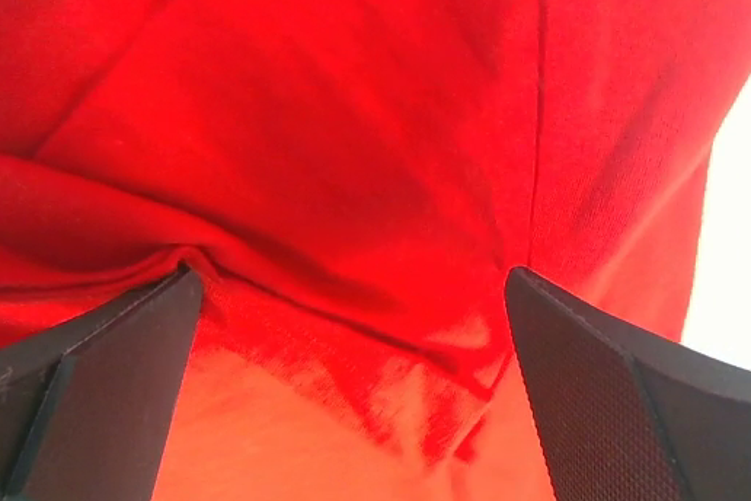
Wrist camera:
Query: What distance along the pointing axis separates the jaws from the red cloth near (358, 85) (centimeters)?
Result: 2.0 cm.
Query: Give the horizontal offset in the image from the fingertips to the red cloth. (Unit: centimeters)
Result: About 0.3 cm to the right, I think.
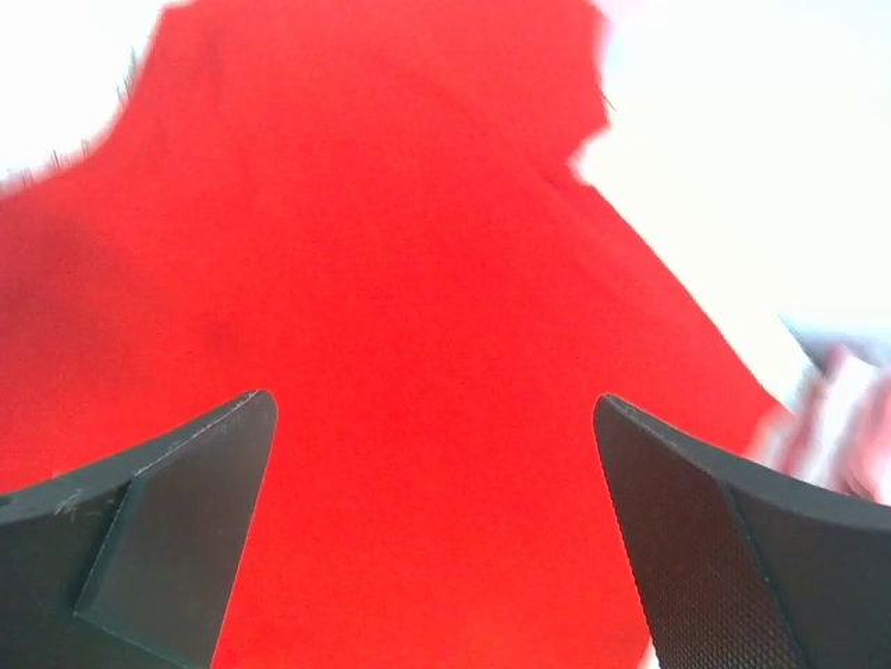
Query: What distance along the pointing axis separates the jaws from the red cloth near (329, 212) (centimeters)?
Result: 19.4 cm.
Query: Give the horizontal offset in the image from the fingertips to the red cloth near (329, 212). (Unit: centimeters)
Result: About 6.5 cm to the left, I think.
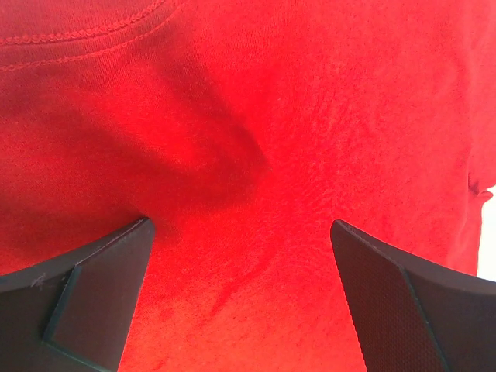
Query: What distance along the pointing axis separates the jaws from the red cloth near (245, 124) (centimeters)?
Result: 3.4 cm.
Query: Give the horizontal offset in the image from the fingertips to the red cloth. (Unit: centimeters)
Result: About 0.3 cm to the right, I think.
